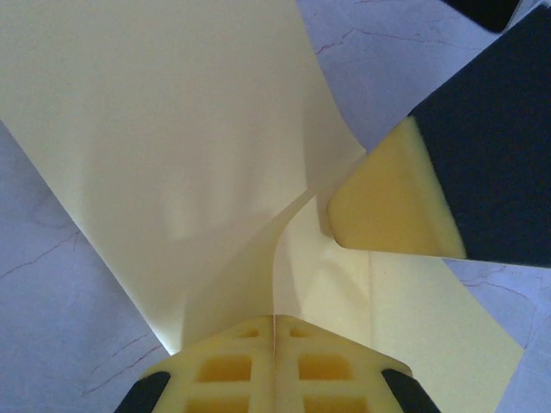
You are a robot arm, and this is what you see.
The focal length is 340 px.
> Tell me the distance from the viewpoint to the spot at pixel <349, 330>.
4.3 inches
> Would you say the spot at pixel <78, 387> lies more than 5 inches from where the camera is? Reply YES or NO.
NO
> I need to know which of the spot at pixel <435, 94> and the sheet at <172, 155> is farther from the camera.
the sheet at <172, 155>
> I'd like the distance from the camera to the spot at pixel <170, 317>.
3.4 inches
> Could you check if the spot at pixel <520, 188> is closer to the camera than 5.6 inches? Reply YES or NO.
YES
> What distance is the spot at pixel <154, 77> from the camera at?
4.0 inches
> Work out how far the spot at pixel <473, 335> is from the camera's viewpoint.
5.2 inches
